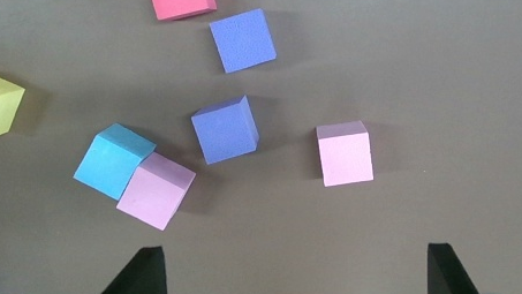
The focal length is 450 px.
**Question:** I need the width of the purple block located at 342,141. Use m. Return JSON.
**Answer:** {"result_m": 0.059}

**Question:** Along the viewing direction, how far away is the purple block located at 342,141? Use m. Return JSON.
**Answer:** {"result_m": 0.533}

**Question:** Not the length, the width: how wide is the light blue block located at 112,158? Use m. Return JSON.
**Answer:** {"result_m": 0.056}

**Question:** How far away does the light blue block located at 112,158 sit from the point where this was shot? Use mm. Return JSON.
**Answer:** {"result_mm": 524}

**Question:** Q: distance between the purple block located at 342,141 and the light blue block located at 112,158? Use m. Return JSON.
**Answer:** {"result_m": 0.273}

